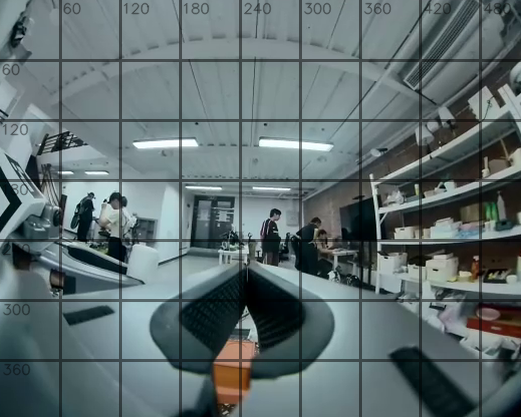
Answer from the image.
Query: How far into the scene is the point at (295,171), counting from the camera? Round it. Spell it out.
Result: four hundred twenty-three centimetres
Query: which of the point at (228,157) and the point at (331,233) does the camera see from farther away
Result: the point at (331,233)
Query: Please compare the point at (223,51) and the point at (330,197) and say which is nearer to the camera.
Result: the point at (223,51)
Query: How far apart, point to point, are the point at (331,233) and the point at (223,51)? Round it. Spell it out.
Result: four hundred fifty-three centimetres
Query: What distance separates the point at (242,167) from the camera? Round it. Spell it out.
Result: four hundred nine centimetres
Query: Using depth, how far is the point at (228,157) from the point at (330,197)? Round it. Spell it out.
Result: three hundred fourteen centimetres
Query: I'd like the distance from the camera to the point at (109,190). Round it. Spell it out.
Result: three hundred fifty-seven centimetres
